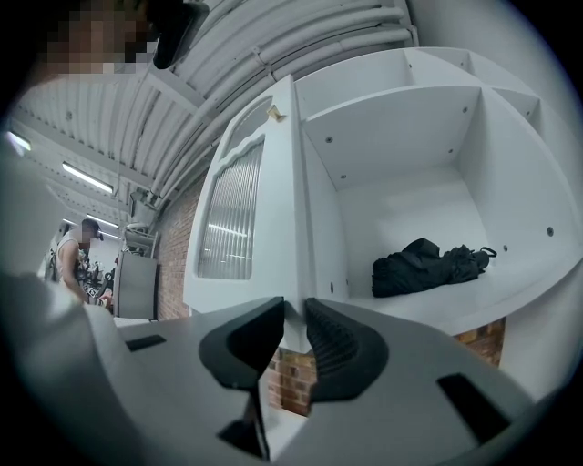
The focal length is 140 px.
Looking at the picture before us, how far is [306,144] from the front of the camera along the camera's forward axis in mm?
203

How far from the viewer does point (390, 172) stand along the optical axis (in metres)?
0.32

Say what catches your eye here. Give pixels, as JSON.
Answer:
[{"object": "white cabinet", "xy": [427, 164]}]

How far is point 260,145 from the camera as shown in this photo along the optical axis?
0.23 meters

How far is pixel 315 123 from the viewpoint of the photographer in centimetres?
21.5

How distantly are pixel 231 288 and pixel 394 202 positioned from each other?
0.40 meters

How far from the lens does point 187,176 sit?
1484 millimetres

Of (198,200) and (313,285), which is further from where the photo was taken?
(198,200)

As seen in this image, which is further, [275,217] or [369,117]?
[369,117]

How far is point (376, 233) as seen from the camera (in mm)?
314

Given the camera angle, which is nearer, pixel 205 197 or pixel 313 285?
pixel 313 285

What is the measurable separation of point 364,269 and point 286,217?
264 millimetres

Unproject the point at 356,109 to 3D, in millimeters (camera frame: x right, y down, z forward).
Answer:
(107, -209, 183)

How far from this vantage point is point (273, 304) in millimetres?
95

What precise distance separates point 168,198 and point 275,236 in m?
3.14

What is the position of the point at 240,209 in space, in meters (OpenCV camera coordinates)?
(-0.086, -0.032, 0.212)

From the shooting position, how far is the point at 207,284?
0.604 ft

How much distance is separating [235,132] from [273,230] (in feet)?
1.50
